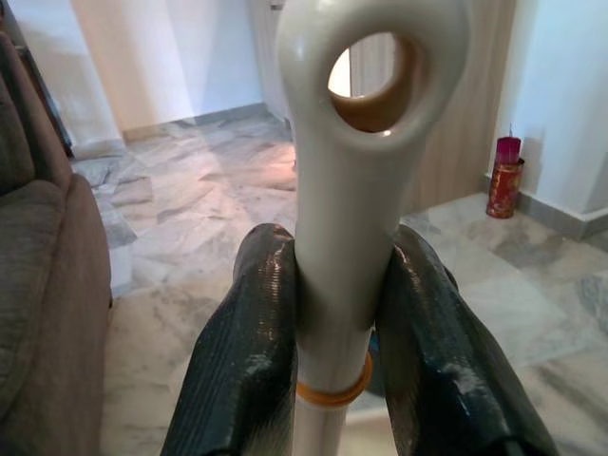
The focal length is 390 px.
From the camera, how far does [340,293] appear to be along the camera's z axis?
3.13 inches

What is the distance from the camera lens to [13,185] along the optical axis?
0.868 metres

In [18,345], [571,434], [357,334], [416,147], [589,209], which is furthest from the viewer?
[589,209]

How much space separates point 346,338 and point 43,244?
0.903 metres

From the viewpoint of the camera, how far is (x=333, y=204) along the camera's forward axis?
0.226ft

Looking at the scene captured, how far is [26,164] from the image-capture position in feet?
2.895

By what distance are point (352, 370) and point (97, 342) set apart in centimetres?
95.2

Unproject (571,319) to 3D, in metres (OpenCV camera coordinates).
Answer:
(0.713, 0.250, 1.049)

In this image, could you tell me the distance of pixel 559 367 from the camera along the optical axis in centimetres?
93.2

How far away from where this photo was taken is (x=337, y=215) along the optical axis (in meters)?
0.070

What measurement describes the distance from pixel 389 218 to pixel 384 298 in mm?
18

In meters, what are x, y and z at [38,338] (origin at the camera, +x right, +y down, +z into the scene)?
(-0.418, 0.173, 0.601)

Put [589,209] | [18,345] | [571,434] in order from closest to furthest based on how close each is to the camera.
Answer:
[18,345] < [571,434] < [589,209]

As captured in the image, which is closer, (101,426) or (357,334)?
(357,334)

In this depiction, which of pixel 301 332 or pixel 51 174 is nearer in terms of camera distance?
pixel 301 332

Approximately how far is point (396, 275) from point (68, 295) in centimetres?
93.2

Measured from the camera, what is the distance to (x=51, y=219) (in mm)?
836

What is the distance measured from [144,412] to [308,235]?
1.027 metres

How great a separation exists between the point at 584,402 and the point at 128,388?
3.527 ft

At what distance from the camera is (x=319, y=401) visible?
4.07 inches

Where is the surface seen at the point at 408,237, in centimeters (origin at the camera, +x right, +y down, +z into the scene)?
(2.5, 0.2, 9.6)

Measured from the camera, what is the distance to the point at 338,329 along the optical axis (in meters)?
0.087

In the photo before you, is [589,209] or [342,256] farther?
[589,209]
